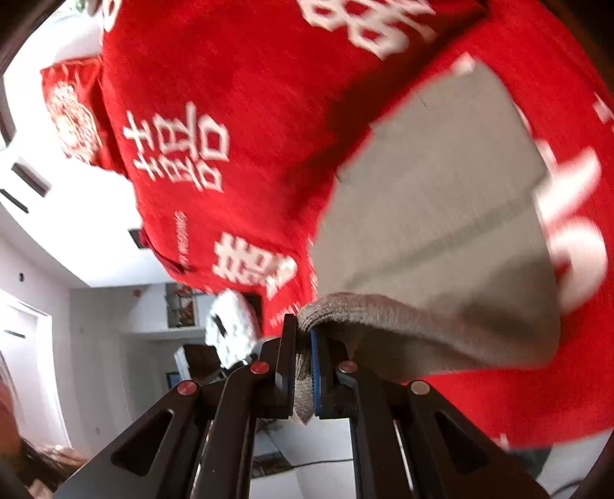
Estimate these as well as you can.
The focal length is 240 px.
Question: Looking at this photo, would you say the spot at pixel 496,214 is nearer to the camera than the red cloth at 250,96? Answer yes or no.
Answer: Yes

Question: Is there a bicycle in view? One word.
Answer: No

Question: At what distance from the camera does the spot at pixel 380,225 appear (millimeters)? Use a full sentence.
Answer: The range from the camera to the spot at pixel 380,225 is 334 mm.

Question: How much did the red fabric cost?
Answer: I can't tell the price of the red fabric from a photo.

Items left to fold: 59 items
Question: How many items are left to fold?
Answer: 59 items

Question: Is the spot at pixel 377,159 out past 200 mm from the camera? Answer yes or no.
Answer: Yes

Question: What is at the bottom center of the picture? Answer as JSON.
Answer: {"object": "black gripper"}

